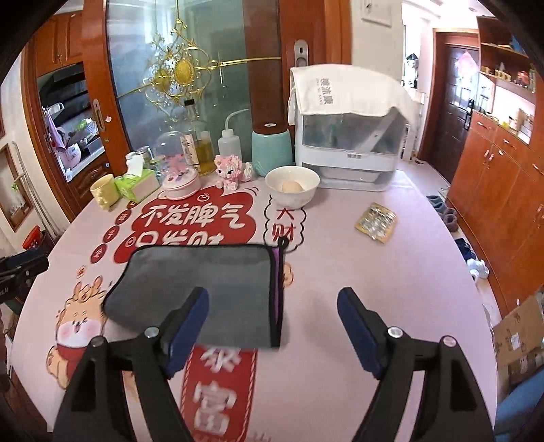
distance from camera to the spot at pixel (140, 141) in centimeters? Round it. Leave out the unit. 63
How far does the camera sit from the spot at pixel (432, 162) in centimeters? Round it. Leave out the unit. 226
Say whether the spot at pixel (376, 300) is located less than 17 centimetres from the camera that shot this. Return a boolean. false
